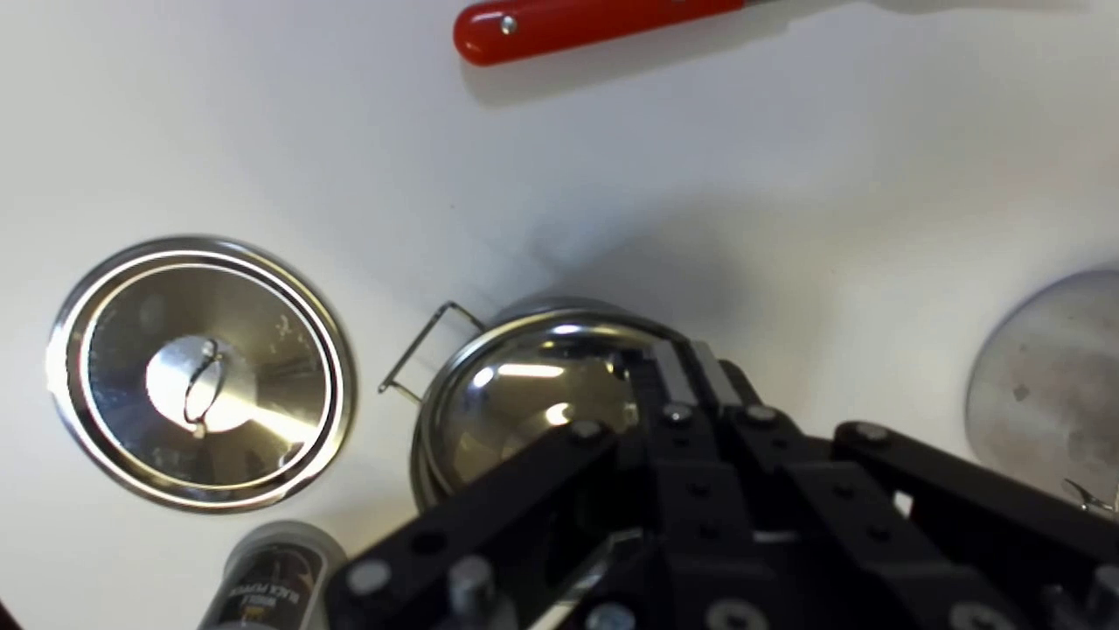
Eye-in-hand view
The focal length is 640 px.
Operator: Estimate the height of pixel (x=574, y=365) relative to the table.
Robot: 3.2 centimetres
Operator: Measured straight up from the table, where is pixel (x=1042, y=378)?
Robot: 2.9 centimetres
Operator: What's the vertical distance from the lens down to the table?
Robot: 21.3 centimetres
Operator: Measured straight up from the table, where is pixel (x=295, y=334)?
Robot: 0.0 centimetres
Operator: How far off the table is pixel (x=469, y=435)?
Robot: 3.3 centimetres
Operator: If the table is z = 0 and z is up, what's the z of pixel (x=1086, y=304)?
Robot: 1.8 centimetres
